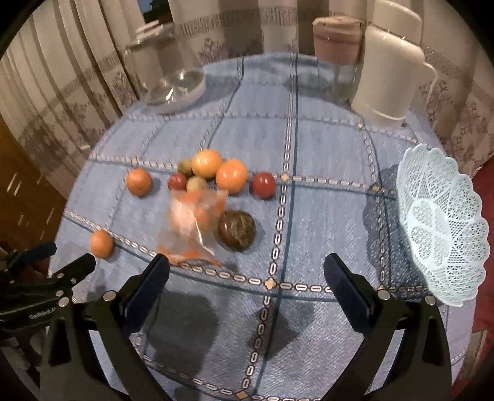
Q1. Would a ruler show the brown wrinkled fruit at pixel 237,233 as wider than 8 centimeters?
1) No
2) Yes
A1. 1) No

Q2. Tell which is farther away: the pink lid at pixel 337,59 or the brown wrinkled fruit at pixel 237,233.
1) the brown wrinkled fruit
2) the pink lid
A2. 2) the pink lid

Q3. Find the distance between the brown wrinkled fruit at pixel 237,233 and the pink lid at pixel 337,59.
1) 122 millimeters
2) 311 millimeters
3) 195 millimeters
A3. 2) 311 millimeters

